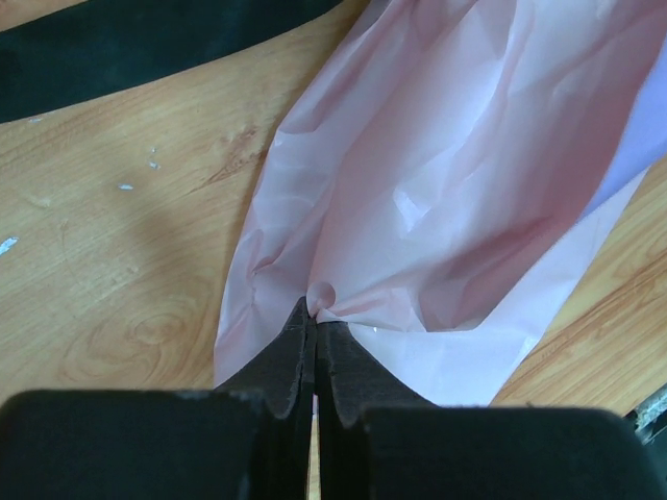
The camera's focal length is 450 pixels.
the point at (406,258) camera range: 12.9 centimeters
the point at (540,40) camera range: 12.6 centimeters
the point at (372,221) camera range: 12.7 centimeters
